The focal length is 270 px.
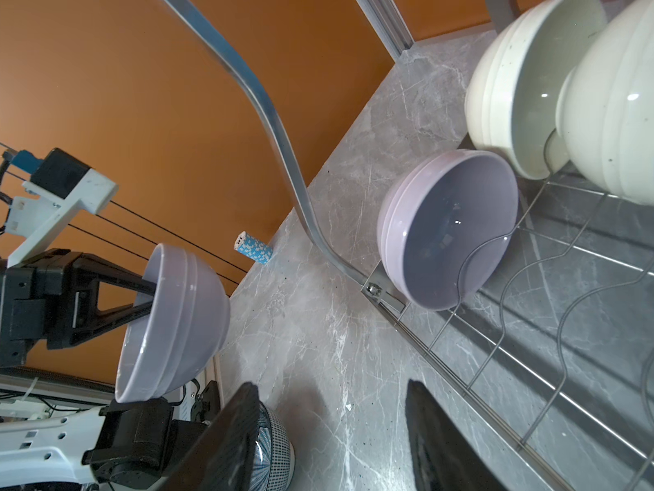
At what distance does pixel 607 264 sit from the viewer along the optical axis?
7.92 inches

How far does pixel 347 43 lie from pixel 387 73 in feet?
0.39

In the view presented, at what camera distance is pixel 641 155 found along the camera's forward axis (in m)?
0.13

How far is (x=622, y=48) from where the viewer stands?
0.13 meters

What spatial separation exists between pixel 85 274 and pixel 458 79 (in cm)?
51.7

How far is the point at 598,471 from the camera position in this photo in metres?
0.16

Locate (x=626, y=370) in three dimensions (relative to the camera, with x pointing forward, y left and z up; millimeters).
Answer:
(173, -192, -74)

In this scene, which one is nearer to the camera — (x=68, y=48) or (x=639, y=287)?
(x=639, y=287)

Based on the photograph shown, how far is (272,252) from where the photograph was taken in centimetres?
59.0

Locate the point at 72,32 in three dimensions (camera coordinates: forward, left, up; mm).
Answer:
(422, 388, 303)

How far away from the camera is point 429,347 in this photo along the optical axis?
0.869 ft

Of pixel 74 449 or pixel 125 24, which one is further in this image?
pixel 125 24

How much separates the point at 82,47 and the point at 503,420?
2.282 feet

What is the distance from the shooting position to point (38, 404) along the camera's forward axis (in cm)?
57.3

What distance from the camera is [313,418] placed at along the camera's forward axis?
0.33 meters

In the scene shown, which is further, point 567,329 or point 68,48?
point 68,48

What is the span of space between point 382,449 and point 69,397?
69.6 cm

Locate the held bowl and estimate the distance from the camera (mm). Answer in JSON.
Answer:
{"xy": [178, 322], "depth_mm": 201}
